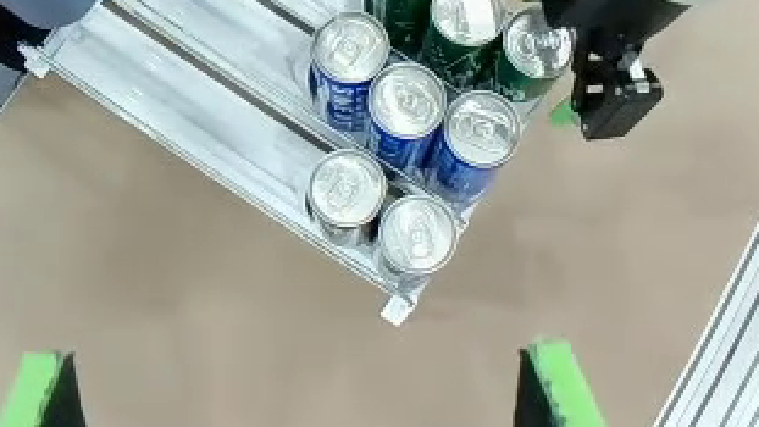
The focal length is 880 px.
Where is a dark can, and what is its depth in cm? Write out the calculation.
Pixel: (479, 137)
Opposite edges: (439, 136), (506, 159)
Size in the image = sqrt((506 - 439)^2 + (159 - 136)^2) = 71 px
Physical size ≈ 4.6 cm
Distance from the camera = focal length * physical size / size in the image = 880 * 4.6 / 71 = 57.0 cm
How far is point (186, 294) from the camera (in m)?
0.677
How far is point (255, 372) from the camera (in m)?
0.658
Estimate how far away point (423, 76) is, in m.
0.571
